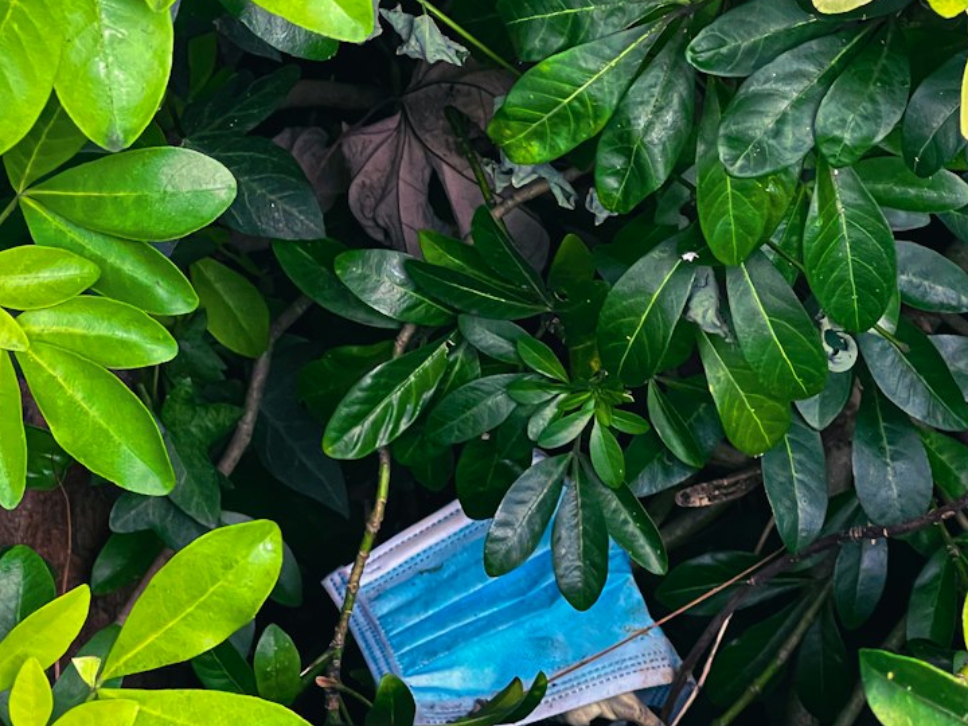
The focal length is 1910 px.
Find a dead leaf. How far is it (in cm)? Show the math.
Pixel: (426, 159)
Opposite edges: (394, 248), (463, 67)
Apparent size = √((463 - 394)² + (248 - 67)²) = 194 px
Actual size ≈ 9.3 cm
Depth = focal length × actual size / apparent size = 1910 × 9.3 / 194 = 91.6 cm
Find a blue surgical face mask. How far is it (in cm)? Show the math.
Pixel: (496, 625)
Opposite edges: (324, 586), (676, 662)
Apparent size = √((676 - 324)² + (662 - 586)²) = 360 px
Actual size ≈ 18.2 cm
Depth = focal length × actual size / apparent size = 1910 × 18.2 / 360 = 96.6 cm
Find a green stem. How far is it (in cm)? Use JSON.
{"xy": [760, 678], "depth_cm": 98.6}
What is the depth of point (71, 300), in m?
0.700
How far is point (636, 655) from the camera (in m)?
0.963
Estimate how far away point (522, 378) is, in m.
0.840
